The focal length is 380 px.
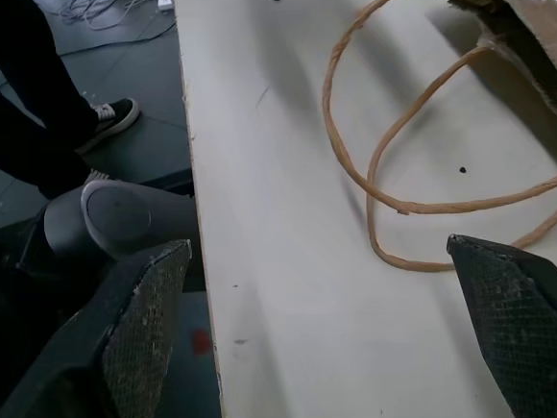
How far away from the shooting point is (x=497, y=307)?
7.9 centimetres

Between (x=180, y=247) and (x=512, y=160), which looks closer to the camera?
(x=180, y=247)

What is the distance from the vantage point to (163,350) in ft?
0.267

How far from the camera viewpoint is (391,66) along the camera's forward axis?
0.223 metres

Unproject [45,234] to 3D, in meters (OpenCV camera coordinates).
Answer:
(-0.197, 0.022, 0.318)

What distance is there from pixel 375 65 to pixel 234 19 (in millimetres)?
107

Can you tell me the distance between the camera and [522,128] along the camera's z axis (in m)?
0.190

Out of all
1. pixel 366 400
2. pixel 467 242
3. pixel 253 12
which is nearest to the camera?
pixel 467 242

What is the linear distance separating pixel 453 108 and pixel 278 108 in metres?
0.095

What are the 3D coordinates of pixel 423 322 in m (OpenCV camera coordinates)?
(0.058, 0.046, 0.151)

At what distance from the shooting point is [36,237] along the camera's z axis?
1.045 feet

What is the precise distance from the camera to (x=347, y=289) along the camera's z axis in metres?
0.163

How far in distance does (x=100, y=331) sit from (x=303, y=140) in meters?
0.161

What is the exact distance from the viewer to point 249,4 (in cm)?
27.1

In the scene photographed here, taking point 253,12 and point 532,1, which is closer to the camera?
point 532,1

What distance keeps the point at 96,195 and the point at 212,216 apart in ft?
0.600

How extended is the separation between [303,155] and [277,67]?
0.233ft

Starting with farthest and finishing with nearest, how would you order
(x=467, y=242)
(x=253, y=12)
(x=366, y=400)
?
(x=253, y=12), (x=366, y=400), (x=467, y=242)

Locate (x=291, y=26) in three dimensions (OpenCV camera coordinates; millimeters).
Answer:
(9, -122, 253)

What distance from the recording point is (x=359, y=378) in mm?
146

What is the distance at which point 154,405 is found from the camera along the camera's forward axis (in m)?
0.075
